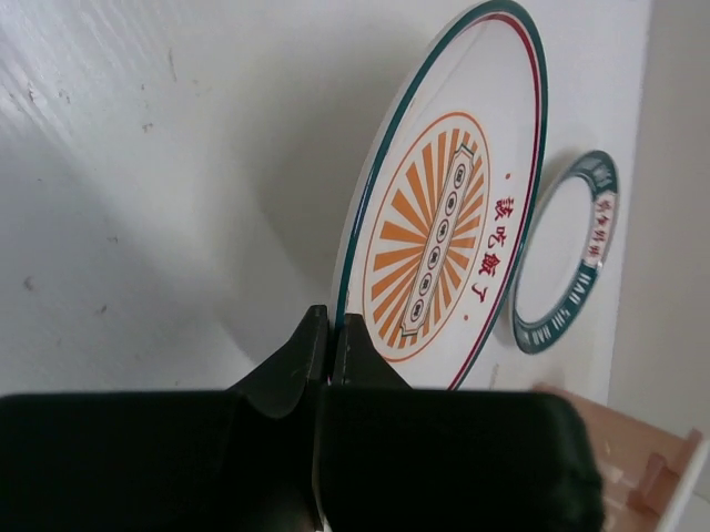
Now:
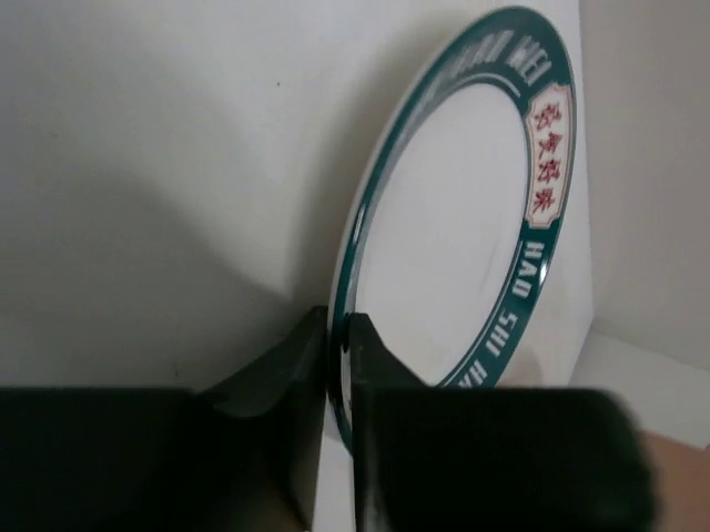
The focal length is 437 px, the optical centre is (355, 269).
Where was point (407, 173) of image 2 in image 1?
[557, 207]
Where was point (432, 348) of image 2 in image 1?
[536, 305]
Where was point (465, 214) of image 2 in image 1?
[568, 243]
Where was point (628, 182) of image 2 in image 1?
[649, 290]
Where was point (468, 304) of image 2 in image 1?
[555, 296]
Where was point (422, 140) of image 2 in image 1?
[565, 197]
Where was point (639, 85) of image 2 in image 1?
[661, 226]
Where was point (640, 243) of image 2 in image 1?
[652, 343]
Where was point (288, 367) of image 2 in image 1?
on the gripper
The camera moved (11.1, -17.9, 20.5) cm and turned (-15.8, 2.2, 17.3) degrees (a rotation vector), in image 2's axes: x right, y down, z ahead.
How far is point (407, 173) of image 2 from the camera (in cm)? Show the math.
Same point in image 1: (557, 207)
Lens distortion: small
Without the rotation = (557, 207) rotated by (15.8, -2.2, -17.3) degrees = (508, 17)
Parallax in y = 17 - 173 = -156 px
Pixels from centre = 17 - 269 = -252 px
Depth = (focal length * move down - pixels from centre * move ahead) / parallax = (437 * (-17.9) - (-252) * 20.5) / (-156) = (-7822.3 - (-5166)) / (-156) = -2656.3 / (-156) = 17.0 cm
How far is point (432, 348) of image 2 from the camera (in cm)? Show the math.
Same point in image 1: (536, 305)
Lens distortion: small
Without the rotation = (536, 305) rotated by (15.8, -2.2, -17.3) degrees = (506, 131)
Parallax in y = 131 - 348 = -217 px
Pixels from centre = 131 - 269 = -138 px
Depth = (focal length * move down - pixels from centre * move ahead) / parallax = (437 * (-17.9) - (-138) * 20.5) / (-217) = (-7822.3 - (-2829)) / (-217) = -4993.3 / (-217) = 23.0 cm
